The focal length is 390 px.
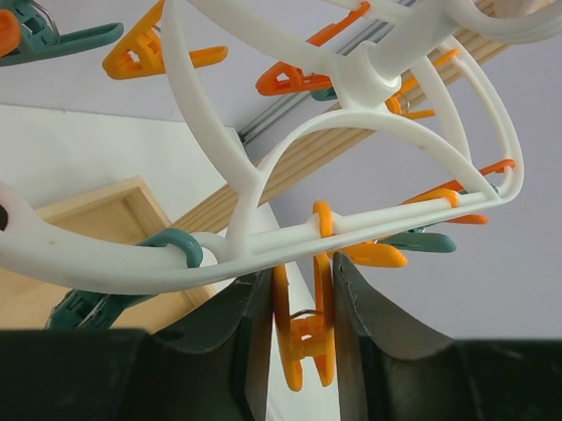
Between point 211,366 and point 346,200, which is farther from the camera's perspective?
point 346,200

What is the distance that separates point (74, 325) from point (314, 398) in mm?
715

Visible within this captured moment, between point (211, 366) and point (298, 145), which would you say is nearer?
point (211, 366)

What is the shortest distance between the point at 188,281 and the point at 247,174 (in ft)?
0.109

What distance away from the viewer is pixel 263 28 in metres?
0.147

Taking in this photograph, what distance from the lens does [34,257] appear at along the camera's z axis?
0.082 m

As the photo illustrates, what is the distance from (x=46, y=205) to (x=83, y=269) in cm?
54.0

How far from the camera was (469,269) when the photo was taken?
749mm

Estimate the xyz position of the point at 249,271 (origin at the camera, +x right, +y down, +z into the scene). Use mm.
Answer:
(-8, 16, 103)

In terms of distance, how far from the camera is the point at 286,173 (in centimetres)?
45.7

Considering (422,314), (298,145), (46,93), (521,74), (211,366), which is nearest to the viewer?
(211,366)

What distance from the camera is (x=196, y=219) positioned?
55.4 cm

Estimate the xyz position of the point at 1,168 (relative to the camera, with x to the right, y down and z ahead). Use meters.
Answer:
(-0.365, -0.055, 0.526)

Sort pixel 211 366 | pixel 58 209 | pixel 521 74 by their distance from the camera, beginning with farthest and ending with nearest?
pixel 521 74
pixel 58 209
pixel 211 366

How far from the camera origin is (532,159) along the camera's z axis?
2.203ft

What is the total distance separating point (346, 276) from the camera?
0.374ft

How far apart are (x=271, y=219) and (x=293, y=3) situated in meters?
0.457

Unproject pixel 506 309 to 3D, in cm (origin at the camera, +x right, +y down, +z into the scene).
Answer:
(42.8, 18.9, 72.0)

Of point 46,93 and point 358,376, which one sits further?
point 46,93

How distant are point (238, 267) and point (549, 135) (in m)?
0.742

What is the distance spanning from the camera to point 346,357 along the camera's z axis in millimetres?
89

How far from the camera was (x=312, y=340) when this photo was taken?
0.131 metres

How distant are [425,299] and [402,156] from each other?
0.303m
